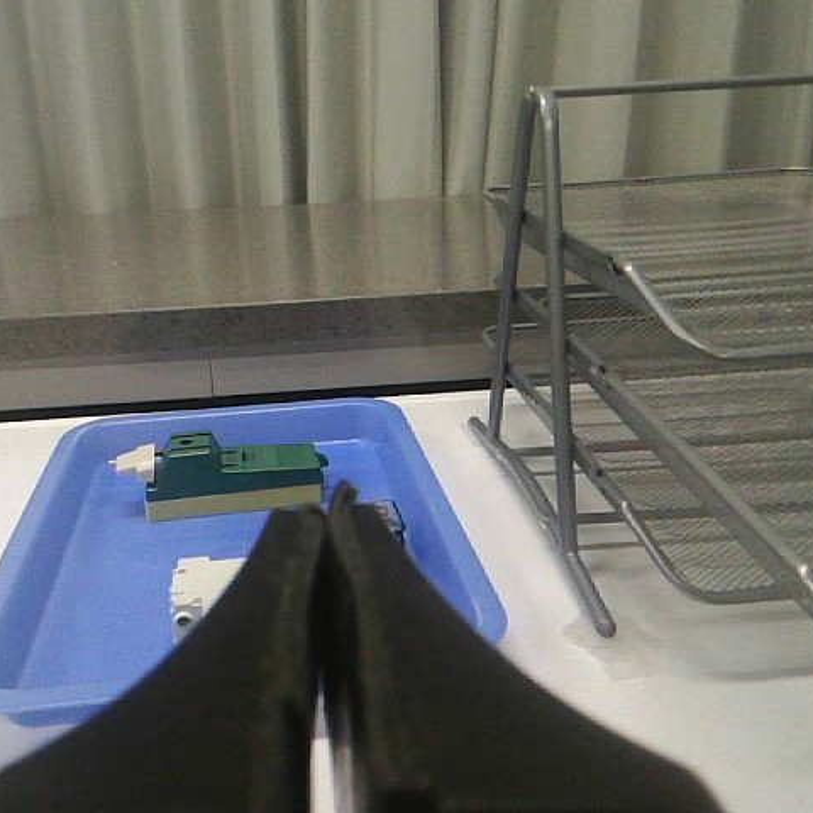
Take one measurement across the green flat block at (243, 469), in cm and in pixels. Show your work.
Real size ≈ 11.9 cm
Opposite edges: (153, 478), (327, 462)
Size in the image = √((327 − 153)² + (478 − 462)²) = 175 px
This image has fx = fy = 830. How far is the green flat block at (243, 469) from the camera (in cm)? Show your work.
Depth = focal length × real size ÷ size in the image = 830 × 11.9 ÷ 175 = 56.4 cm
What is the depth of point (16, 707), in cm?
35.6
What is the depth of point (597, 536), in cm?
51.3
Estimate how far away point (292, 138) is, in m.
1.184
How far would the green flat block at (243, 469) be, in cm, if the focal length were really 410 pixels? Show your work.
Depth = focal length × real size ÷ size in the image = 410 × 11.9 ÷ 175 = 27.9 cm
